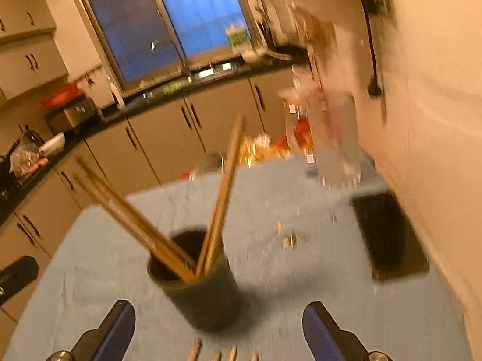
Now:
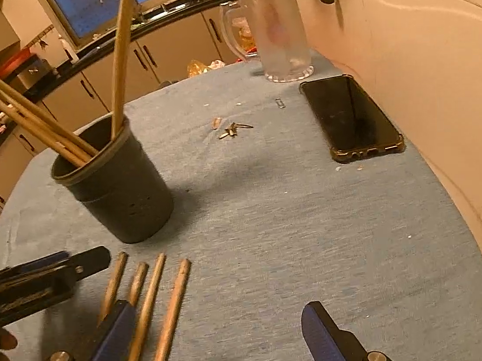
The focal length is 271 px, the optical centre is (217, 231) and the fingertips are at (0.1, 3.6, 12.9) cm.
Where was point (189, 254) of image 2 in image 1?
[257, 349]
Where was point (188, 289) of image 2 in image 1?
out of view
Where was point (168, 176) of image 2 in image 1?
[235, 276]
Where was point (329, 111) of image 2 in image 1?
[373, 232]
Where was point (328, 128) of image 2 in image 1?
[371, 250]
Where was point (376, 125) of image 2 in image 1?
[409, 251]
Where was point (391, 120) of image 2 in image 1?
[422, 246]
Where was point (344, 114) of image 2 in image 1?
[384, 236]
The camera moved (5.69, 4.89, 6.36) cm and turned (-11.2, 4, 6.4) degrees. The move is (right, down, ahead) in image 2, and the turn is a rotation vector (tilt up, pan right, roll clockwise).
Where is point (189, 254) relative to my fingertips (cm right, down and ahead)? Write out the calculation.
Match in image 1: (257, 349)
Lens distortion: too large to triangulate
Depth ≈ 22.1 cm
Right of the camera = (x − centre x) × depth ÷ focal length = (189 − 217) × 22.1 ÷ 271 = -2.3 cm
Down from the camera = (y − centre y) × depth ÷ focal length = (254 − 231) × 22.1 ÷ 271 = 1.9 cm
From the fingertips = (right, down, depth) − fingertips = (-2.3, 1.9, 22.1) − (0.1, 3.6, 12.9) = (-2.4, -1.7, 9.2) cm
Between the fingers? no
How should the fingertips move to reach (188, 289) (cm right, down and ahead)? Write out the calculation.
Match in image 1: out of view, so can't triangulate
Depth ≈ 20.2 cm
Right of the camera = (x − centre x) × depth ÷ focal length = (188 − 217) × 20.2 ÷ 271 = -2.2 cm
Down from the camera = (y − centre y) × depth ÷ focal length = (289 − 231) × 20.2 ÷ 271 = 4.3 cm
From the fingertips = (right, down, depth) − fingertips = (-2.2, 4.3, 20.2) − (0.1, 3.6, 12.9) = (-2.3, 0.7, 7.3) cm
Between the fingers? no
